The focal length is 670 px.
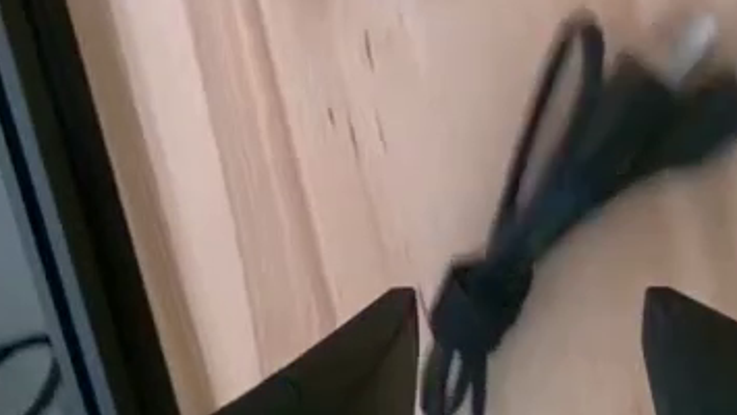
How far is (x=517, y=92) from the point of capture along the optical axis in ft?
0.484

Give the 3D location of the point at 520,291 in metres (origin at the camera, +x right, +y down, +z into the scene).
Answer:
(0.035, 0.019, 0.151)

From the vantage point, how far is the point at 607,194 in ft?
0.445

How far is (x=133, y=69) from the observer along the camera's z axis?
0.700ft

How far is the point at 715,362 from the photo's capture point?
0.074 metres

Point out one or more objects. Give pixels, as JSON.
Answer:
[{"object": "bundled black USB cable", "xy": [584, 148]}]

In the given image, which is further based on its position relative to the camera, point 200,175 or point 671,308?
point 200,175

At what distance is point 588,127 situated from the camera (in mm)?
134

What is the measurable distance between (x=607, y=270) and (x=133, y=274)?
5.84 inches

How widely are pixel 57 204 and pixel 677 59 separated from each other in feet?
0.590

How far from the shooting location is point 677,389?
86 millimetres

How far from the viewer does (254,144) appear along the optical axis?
19.3 centimetres

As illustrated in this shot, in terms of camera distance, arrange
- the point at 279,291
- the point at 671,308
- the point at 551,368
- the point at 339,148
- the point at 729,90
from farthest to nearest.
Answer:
the point at 279,291 → the point at 339,148 → the point at 551,368 → the point at 729,90 → the point at 671,308

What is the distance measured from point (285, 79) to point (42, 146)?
0.081 m

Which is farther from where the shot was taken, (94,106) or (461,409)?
(94,106)

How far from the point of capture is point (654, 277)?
0.451 feet

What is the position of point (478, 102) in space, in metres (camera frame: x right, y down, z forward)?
(0.026, -0.024, 0.153)

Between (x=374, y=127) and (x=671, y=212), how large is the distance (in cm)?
7.5
